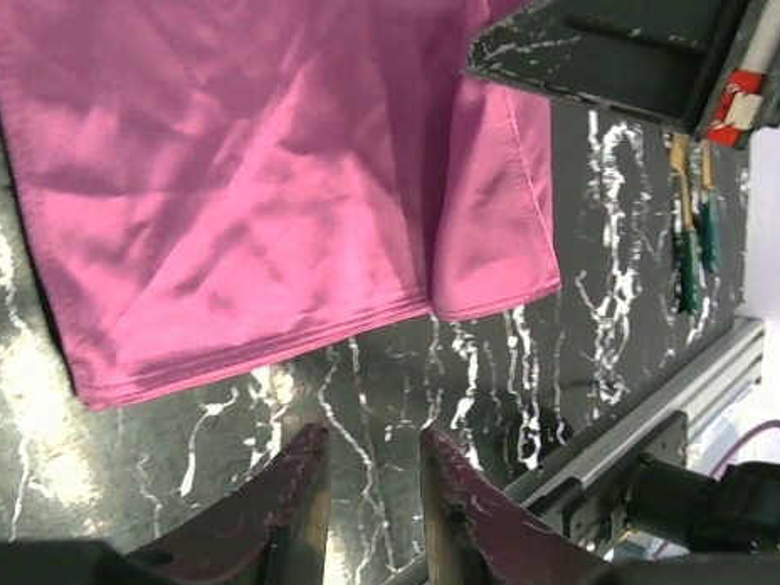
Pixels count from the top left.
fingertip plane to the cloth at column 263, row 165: 16.0cm
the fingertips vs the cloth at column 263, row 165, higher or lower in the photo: Lower
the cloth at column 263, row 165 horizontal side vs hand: Left
